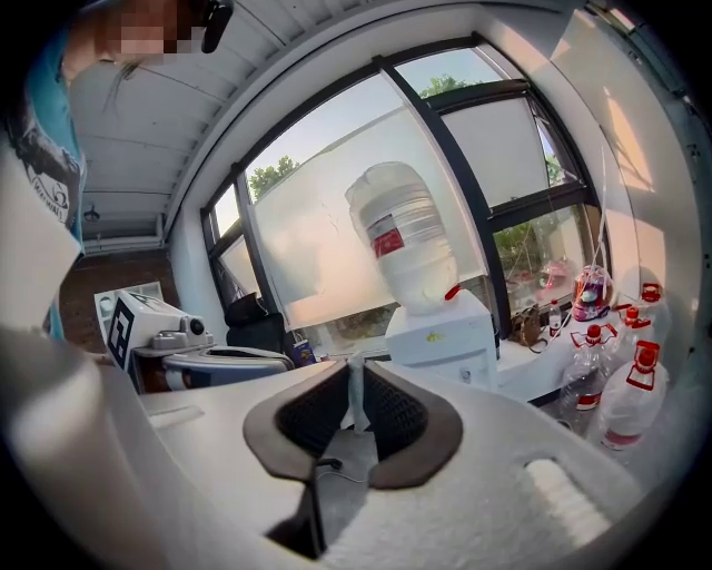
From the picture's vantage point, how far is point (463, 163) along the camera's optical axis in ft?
2.285

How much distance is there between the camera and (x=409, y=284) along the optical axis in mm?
450

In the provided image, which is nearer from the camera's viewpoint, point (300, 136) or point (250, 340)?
point (250, 340)

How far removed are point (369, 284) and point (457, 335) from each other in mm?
769

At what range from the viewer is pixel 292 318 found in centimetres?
146.6

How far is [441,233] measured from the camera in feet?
1.389

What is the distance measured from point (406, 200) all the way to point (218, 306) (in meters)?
2.309

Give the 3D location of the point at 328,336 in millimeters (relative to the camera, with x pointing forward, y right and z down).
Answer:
(1502, -242, 499)

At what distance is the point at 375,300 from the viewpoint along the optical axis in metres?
1.133

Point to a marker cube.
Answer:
(134, 322)

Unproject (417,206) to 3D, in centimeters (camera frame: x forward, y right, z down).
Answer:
(41.3, 16.8, -20.4)

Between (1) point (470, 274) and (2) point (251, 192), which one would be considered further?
(2) point (251, 192)

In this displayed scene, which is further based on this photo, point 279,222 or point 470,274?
point 279,222

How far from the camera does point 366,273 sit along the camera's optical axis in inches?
43.95

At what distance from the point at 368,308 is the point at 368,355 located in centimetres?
38.2

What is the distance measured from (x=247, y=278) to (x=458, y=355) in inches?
77.13

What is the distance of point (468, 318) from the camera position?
369 millimetres

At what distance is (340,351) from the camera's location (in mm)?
1483
